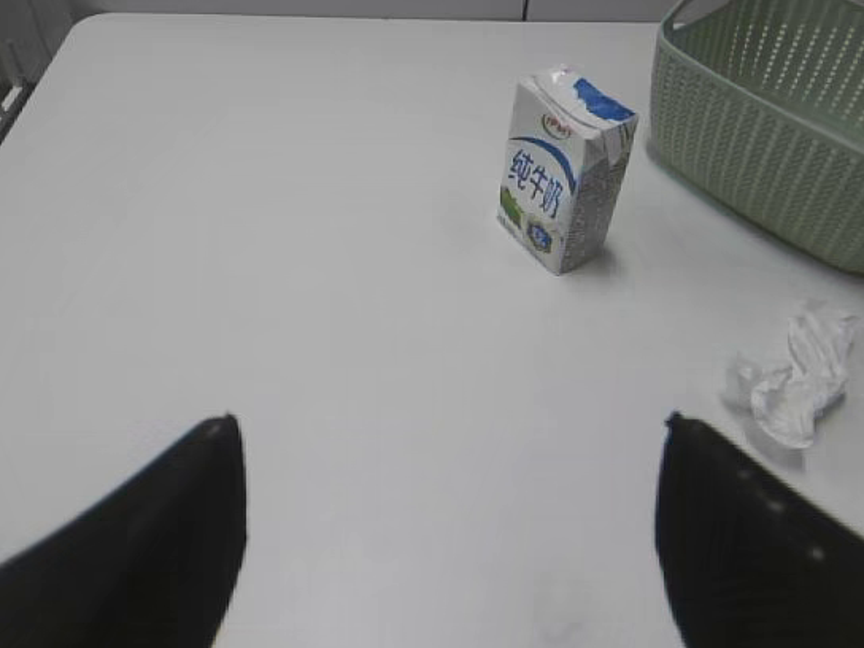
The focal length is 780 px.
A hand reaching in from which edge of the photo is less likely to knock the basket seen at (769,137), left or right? left
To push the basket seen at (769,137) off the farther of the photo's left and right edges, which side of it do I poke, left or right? right
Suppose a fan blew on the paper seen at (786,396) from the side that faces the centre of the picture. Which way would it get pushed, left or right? right
